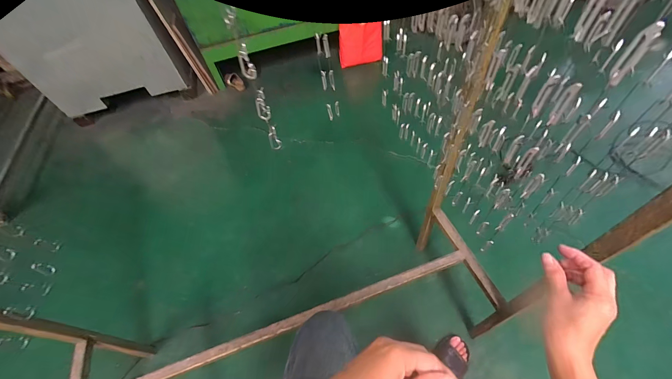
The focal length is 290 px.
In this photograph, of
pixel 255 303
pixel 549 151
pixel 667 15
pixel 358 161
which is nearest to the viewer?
pixel 667 15

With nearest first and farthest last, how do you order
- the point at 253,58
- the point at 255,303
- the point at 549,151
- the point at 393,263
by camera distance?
the point at 549,151 → the point at 255,303 → the point at 393,263 → the point at 253,58

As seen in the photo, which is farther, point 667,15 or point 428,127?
point 428,127

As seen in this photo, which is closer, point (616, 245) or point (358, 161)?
point (616, 245)

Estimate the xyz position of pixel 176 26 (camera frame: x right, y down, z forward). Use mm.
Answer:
(-995, -1017, 1787)

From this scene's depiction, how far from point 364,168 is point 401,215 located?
571 mm

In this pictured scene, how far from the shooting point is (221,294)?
1.159 metres

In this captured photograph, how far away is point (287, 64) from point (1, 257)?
2.154 m

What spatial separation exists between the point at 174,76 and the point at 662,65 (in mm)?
2359

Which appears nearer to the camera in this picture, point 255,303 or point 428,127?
point 428,127

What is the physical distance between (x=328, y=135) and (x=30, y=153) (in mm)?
1894

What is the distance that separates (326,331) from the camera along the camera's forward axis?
1.843 ft

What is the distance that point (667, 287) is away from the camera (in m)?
1.059

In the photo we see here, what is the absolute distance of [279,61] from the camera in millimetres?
2222

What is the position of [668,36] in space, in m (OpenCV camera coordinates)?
(0.250, -0.115, 0.215)

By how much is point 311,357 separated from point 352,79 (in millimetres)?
1902

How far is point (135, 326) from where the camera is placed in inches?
43.54

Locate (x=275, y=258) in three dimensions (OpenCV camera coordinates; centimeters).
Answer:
(-25.0, 28.3, 117.8)

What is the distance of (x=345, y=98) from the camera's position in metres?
2.060

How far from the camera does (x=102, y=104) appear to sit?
6.846 ft

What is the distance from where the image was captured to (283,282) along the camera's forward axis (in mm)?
1127

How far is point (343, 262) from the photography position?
122.9cm
